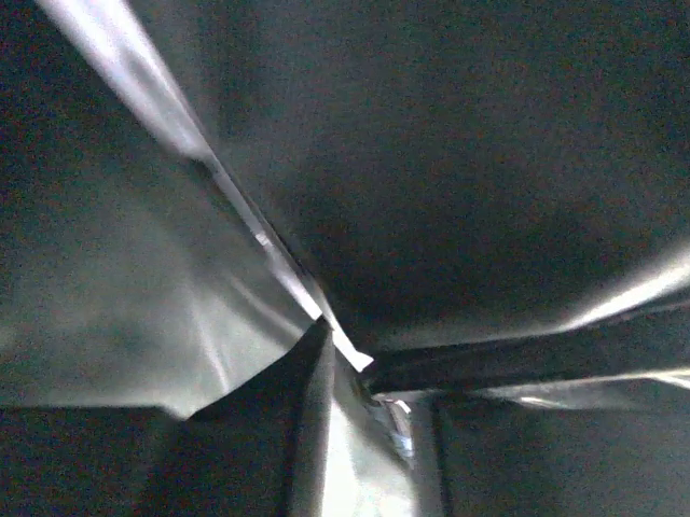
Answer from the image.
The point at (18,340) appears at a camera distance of 5.4 in.
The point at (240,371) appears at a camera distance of 8.4 in.
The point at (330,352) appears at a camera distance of 4.6 in.
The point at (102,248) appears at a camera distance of 6.1 in.
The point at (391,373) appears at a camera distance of 2.8 in.
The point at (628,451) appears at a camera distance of 1.2 in.
